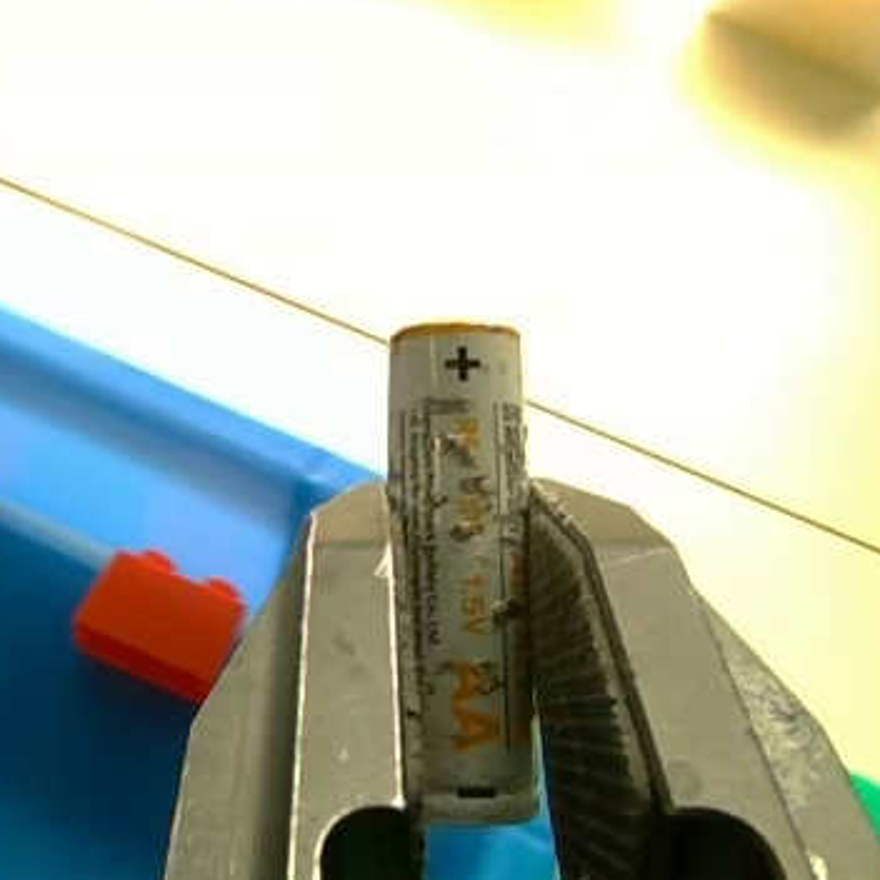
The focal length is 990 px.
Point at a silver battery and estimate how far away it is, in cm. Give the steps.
Position in the image: (458, 478)
Edges: (451, 323), (468, 820)
Span in the image = sqrt((468 - 451)**2 + (820 - 323)**2) = 497 px
Real span ~ 4.7 cm
Distance = focal length * real span / span in the image = 990 * 4.7 / 497 = 9.4 cm
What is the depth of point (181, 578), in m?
0.206
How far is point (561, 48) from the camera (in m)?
0.350
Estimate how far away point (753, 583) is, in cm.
24.5
